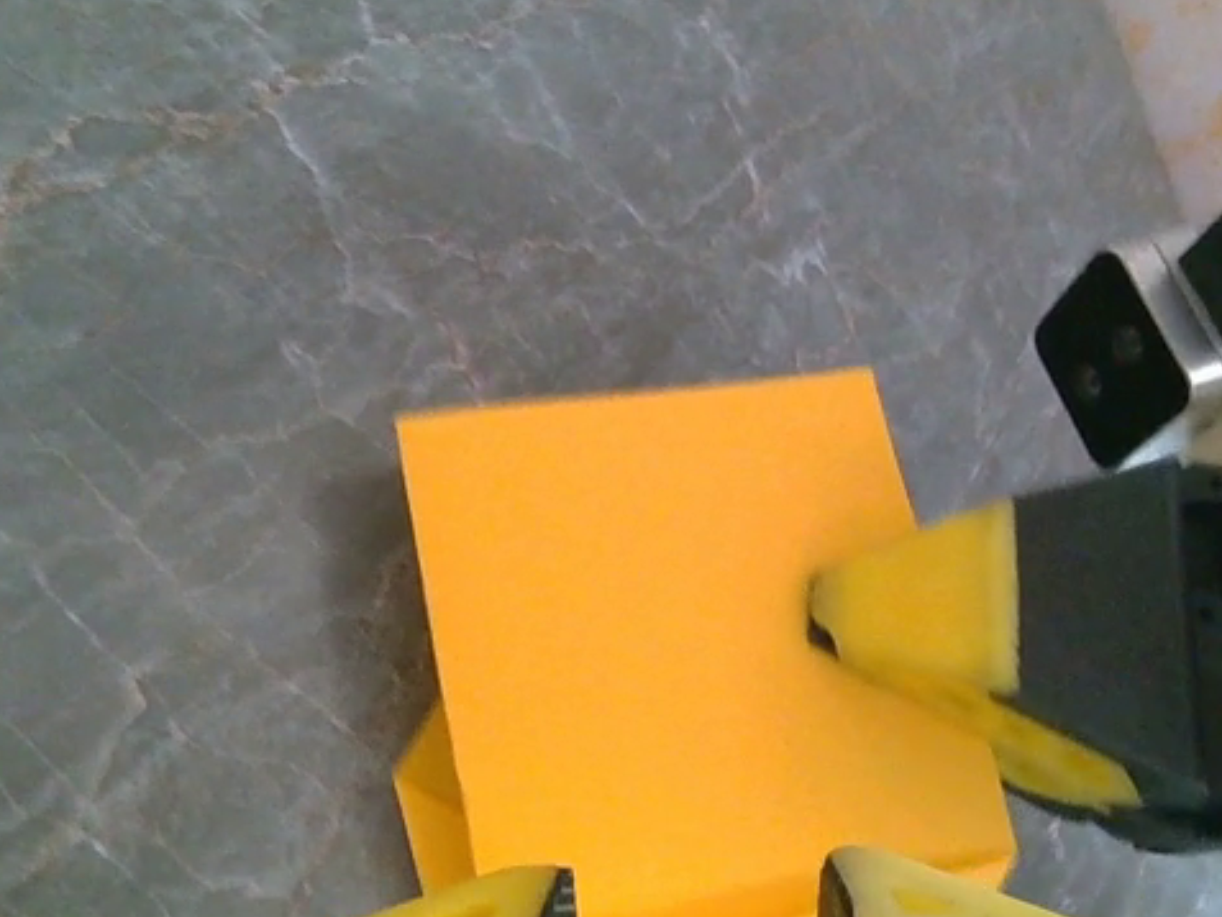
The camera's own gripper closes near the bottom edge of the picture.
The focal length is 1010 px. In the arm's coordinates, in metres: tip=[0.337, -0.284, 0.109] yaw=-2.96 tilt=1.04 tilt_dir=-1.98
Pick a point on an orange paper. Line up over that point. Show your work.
Orange paper: at (657, 733)
Going straight down, the gripper lands at: (289, 902)
Gap right in the image ≈ 0.043 m
Gap up in the image ≈ 0.027 m
Image right, in the arm's axes = (cos(yaw), sin(yaw)) = (cos(-2.96), sin(-2.96)) = (-0.984, -0.181)
Image up, in the arm's axes = (-sin(yaw), cos(yaw)) = (0.181, -0.984)
Move = gap right · image right + gap up · image up = 0.043 · (-0.984, -0.181) + 0.027 · (0.181, -0.984) = (-0.037, -0.034) m
Target = tip + move = (0.337, -0.284) + (-0.037, -0.034) = (0.300, -0.318) m
Distance to move = √((-0.037)² + (-0.034)²) = 0.050 m
Lined up already (within 0.02 m)? 0.050 ≥ 0.02, so no
